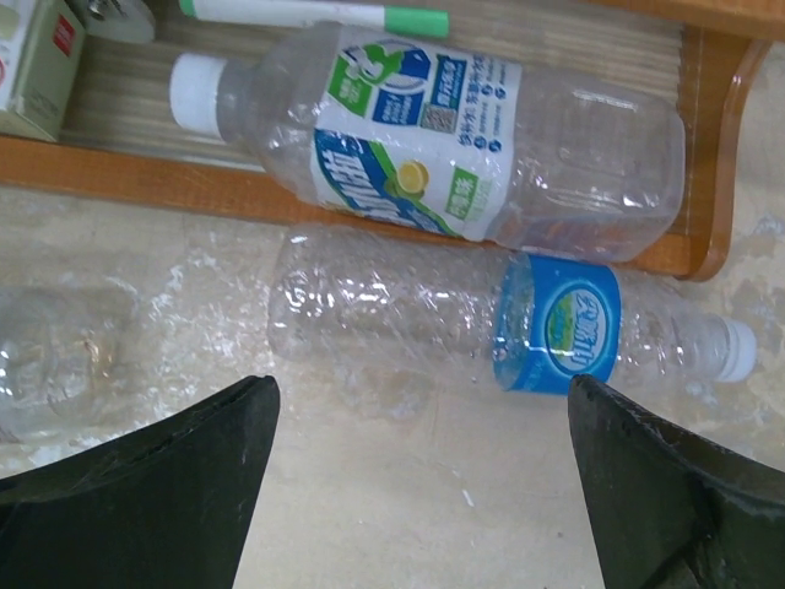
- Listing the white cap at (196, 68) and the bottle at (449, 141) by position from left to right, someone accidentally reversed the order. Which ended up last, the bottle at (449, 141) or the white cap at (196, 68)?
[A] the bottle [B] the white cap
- B
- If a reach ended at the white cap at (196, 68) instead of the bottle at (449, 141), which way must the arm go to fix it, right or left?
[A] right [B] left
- A
